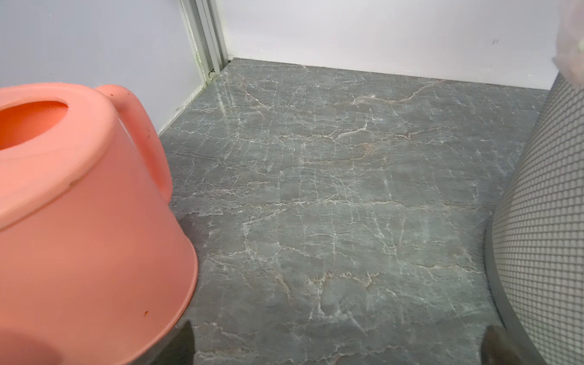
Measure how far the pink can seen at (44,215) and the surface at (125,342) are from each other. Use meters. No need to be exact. 0.09 m
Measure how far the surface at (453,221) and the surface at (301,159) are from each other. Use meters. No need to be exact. 0.15 m
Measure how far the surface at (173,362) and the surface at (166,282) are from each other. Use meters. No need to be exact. 0.09 m
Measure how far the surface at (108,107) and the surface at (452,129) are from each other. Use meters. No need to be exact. 0.30 m
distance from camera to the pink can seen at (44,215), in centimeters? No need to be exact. 11 cm
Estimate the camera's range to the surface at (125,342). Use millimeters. 167 mm
